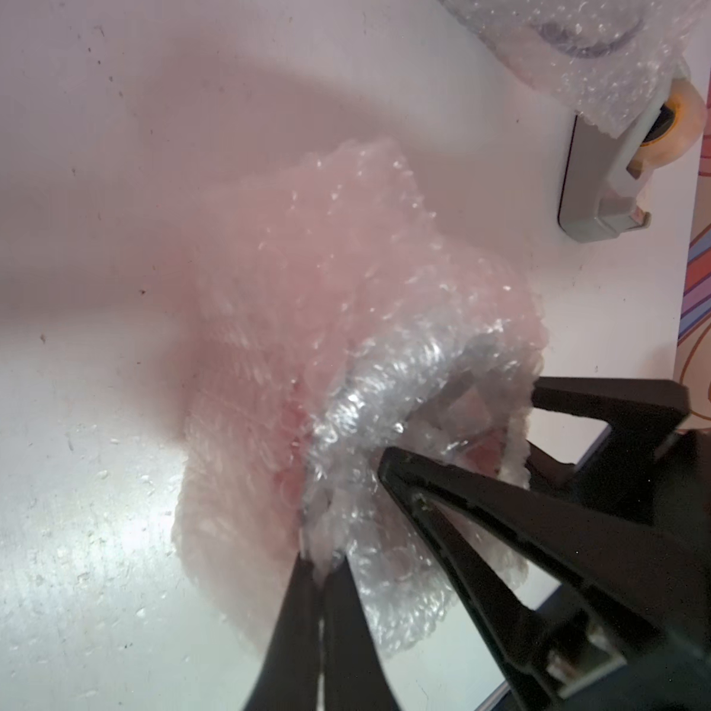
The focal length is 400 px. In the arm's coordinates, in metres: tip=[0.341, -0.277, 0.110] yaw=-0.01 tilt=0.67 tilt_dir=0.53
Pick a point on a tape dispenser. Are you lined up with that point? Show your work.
Tape dispenser: at (601, 185)
Where the gripper would land if it went straight down: (194, 450)
Gap right in the picture ≈ 0.281 m
Gap up in the picture ≈ 0.130 m
Picture right, in the arm's axes = (cos(yaw), sin(yaw)) = (cos(-0.01), sin(-0.01)) = (1.000, -0.010)
Picture up, in the arm's axes = (-sin(yaw), cos(yaw)) = (0.010, 1.000)
Move = gap right × picture right + gap up × picture up = 0.281 × (1.000, -0.010) + 0.130 × (0.010, 1.000) = (0.282, 0.127) m
Target = tip + move = (0.341, -0.277) + (0.282, 0.127) = (0.623, -0.150) m
Length of the move = √(0.282² + 0.127²) = 0.309 m
Lined up (within 0.02 m)? 0.309 ≥ 0.02, so no
